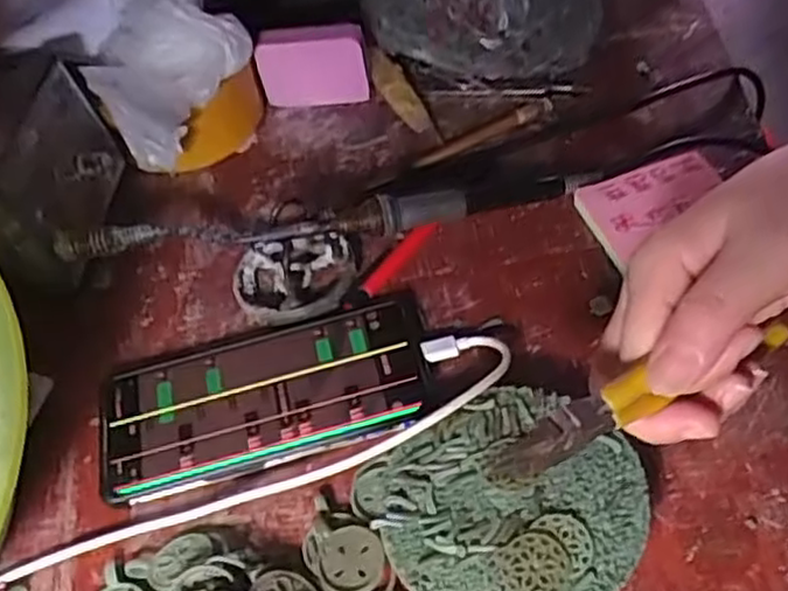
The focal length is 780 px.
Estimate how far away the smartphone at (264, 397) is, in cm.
39.1
